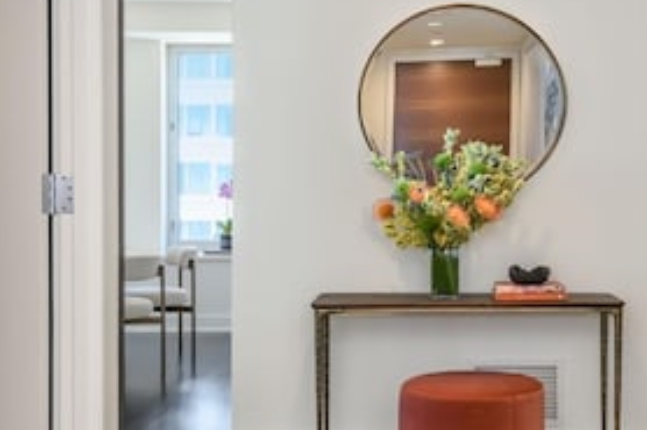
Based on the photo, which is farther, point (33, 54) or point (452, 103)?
point (452, 103)

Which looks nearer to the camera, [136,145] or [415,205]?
[415,205]

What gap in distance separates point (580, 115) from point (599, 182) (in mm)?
309

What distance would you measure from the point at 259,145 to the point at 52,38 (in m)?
1.68

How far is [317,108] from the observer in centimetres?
456

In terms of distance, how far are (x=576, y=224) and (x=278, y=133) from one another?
1376 mm

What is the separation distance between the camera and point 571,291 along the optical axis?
443cm

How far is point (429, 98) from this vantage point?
4500 mm

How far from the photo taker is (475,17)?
446 centimetres

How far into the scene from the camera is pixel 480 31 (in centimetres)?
447

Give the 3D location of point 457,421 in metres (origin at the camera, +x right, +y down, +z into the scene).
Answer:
(0.49, 0.76, 3.75)

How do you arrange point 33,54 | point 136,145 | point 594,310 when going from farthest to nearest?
point 136,145
point 594,310
point 33,54

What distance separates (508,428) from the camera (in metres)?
3.76

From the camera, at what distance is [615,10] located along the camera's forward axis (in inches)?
172

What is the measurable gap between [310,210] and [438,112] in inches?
28.0

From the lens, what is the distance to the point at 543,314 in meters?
4.43

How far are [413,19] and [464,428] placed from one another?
181 centimetres

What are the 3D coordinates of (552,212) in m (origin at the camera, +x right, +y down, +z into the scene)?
(1.01, -0.01, 4.45)

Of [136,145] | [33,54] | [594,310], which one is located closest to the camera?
[33,54]

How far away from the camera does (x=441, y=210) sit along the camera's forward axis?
4.21m

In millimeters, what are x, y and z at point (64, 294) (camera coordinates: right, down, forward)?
(-724, 223, 3011)

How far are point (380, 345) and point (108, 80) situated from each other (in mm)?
1940

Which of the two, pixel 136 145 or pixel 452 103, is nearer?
pixel 452 103
